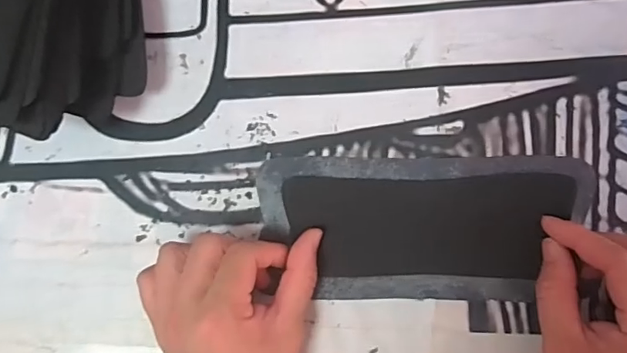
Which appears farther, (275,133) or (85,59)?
(275,133)

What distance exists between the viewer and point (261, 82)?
36.4cm

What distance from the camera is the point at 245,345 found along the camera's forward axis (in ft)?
0.955

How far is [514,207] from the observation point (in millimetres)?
341

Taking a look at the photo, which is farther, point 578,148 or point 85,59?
point 578,148

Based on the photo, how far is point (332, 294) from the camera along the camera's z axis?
1.149 feet

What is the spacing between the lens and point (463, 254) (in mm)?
346

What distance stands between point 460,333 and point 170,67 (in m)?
0.278

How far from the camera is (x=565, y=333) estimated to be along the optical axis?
0.969 ft

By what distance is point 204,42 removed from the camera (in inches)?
14.58

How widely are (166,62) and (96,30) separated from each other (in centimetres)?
6.2

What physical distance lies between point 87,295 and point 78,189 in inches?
3.04

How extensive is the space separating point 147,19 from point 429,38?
204 millimetres

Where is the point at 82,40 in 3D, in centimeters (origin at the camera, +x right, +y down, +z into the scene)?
(-14.1, -8.2, 31.0)

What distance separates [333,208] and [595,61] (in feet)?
0.671

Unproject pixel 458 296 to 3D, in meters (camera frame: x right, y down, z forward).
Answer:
(0.099, 0.082, 0.346)

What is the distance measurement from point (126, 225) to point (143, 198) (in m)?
0.023

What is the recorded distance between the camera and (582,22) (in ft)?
1.175

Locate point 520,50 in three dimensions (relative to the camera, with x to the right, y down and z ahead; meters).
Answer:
(0.144, -0.087, 0.358)

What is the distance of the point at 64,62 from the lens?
0.302m
